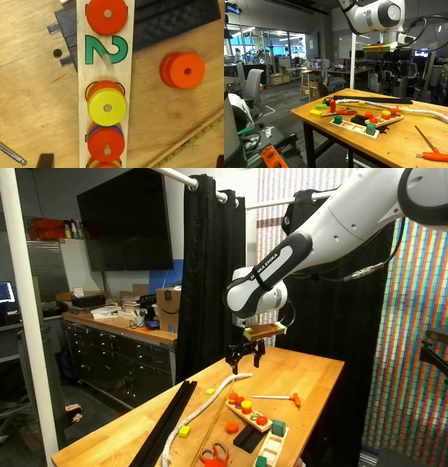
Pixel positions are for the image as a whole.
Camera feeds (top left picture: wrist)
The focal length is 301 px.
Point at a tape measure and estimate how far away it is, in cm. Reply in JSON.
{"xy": [185, 143], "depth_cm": 33.9}
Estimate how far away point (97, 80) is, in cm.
30.2
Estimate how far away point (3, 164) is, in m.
0.36
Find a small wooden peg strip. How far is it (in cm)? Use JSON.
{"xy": [82, 70], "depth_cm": 29.7}
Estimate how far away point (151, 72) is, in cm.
32.7
